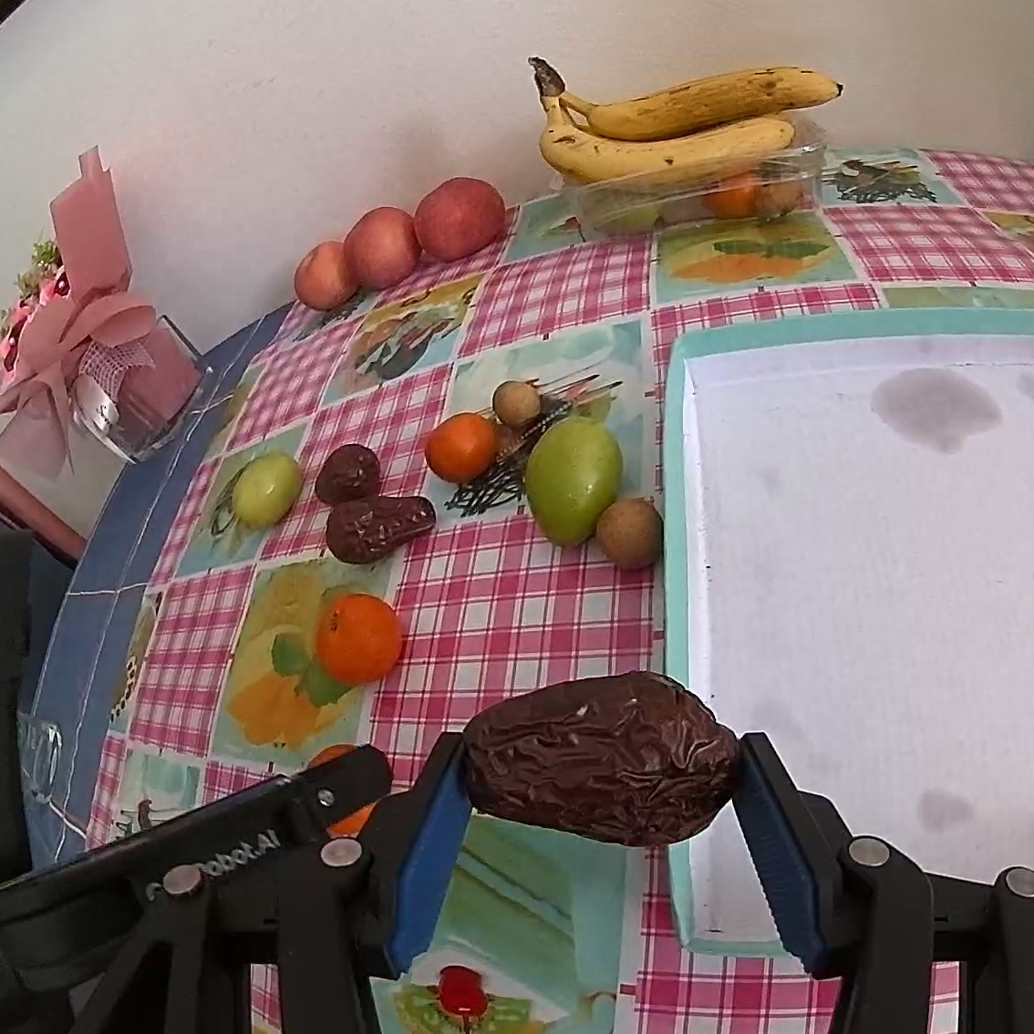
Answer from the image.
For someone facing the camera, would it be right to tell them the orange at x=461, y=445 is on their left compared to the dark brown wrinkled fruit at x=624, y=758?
no
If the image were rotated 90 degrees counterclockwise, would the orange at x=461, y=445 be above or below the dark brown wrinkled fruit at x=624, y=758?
below
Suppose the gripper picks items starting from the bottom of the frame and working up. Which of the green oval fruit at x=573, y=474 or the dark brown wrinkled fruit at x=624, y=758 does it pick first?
the dark brown wrinkled fruit
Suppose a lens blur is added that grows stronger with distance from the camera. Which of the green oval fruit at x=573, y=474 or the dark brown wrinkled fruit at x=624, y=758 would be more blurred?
the green oval fruit
